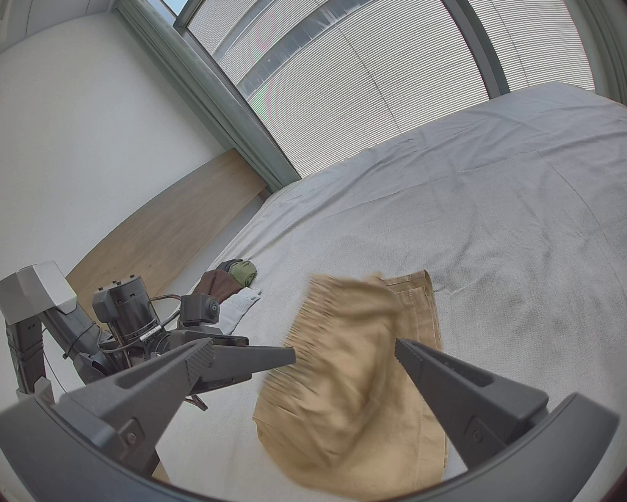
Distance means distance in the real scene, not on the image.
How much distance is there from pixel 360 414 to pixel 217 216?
119.4 cm

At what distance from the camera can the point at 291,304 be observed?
40.2 centimetres

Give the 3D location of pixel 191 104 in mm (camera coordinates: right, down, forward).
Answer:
(-908, -1098, 1080)

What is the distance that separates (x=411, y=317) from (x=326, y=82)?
1.260 metres

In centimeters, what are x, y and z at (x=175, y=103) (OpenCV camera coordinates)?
(-100.4, -107.5, 100.9)

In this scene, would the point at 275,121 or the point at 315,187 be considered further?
the point at 275,121

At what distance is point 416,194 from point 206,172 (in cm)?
120.8

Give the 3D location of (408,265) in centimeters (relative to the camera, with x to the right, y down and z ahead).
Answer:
(15.3, 2.5, 29.9)

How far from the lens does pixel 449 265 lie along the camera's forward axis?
251 mm

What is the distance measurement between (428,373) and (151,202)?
1209 mm

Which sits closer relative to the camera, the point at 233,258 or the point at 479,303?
the point at 479,303

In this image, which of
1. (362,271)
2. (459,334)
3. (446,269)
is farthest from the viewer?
(362,271)

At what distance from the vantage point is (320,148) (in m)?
1.219

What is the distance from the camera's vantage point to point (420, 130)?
2.465ft

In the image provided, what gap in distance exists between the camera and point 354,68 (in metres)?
0.815

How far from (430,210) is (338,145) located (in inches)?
39.72

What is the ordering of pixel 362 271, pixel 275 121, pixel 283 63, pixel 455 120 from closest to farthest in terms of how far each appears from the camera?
pixel 362 271
pixel 455 120
pixel 283 63
pixel 275 121

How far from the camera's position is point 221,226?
1120mm

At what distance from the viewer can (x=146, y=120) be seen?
0.847 m

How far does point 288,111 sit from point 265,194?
2.059 ft

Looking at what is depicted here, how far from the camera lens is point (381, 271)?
0.326 meters

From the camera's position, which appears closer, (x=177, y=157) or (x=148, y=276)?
(x=148, y=276)

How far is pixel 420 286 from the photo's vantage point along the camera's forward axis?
0.246m
